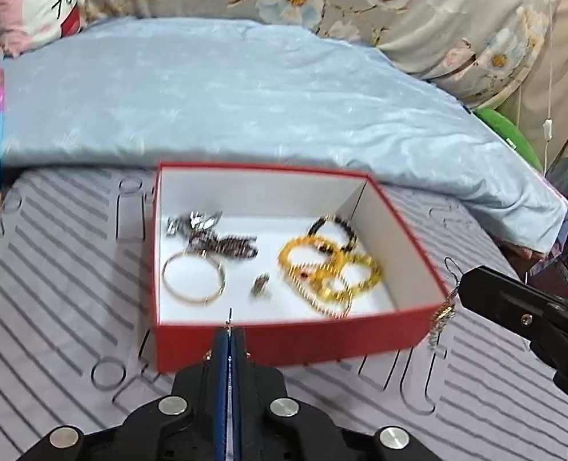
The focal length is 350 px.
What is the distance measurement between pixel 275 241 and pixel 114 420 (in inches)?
9.11

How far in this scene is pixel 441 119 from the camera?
83.0 cm

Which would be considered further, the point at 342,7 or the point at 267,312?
the point at 342,7

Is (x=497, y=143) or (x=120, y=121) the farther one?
(x=497, y=143)

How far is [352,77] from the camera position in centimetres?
88.4

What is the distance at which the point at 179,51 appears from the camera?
71.5 centimetres

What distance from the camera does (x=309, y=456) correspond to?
0.061m

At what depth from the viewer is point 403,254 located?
329 millimetres

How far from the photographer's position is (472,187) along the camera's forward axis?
22.17 inches

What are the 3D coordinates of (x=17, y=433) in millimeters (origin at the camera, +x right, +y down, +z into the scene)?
(-170, 135, 153)

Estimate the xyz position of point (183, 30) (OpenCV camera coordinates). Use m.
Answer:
(-0.272, -0.594, 0.887)

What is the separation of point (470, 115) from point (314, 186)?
995 mm

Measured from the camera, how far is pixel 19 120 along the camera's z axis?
14.40 inches

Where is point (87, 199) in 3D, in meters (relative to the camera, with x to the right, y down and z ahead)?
(-0.212, -0.036, 0.339)

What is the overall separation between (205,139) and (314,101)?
0.942ft

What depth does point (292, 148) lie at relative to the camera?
0.453 metres

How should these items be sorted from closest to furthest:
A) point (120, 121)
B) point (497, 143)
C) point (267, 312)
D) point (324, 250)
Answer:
point (267, 312)
point (324, 250)
point (120, 121)
point (497, 143)

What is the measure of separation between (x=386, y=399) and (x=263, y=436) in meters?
0.225

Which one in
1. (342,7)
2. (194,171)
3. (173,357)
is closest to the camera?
(173,357)

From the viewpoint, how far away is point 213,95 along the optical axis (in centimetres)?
53.9

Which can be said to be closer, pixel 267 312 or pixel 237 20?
pixel 267 312

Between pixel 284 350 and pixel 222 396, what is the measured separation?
162 mm

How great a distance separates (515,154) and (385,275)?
2.789 feet
